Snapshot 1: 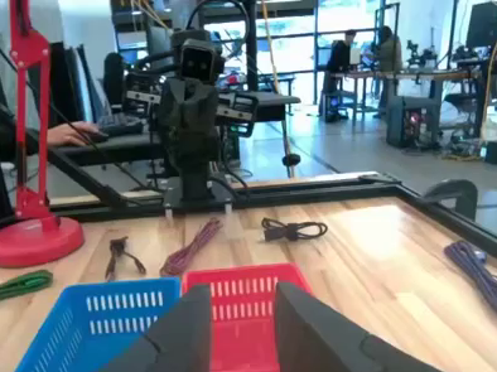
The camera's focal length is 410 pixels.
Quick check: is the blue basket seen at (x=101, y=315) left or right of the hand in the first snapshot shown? Left.
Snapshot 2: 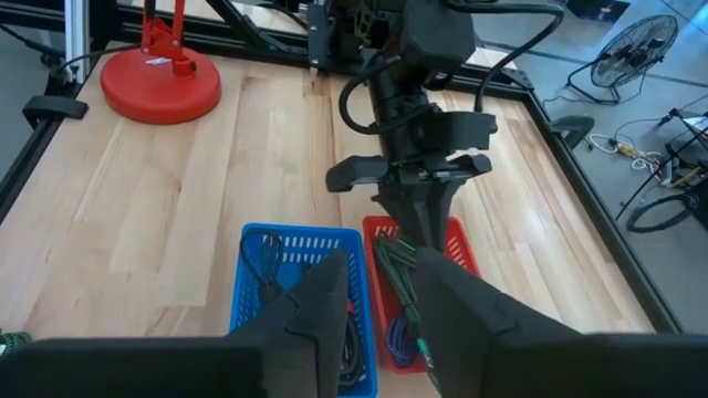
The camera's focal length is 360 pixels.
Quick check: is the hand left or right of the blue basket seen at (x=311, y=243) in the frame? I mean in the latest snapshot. Right.
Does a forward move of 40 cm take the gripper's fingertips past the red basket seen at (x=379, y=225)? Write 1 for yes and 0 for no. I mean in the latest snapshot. 1
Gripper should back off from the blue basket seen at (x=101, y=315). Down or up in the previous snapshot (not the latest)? Up.
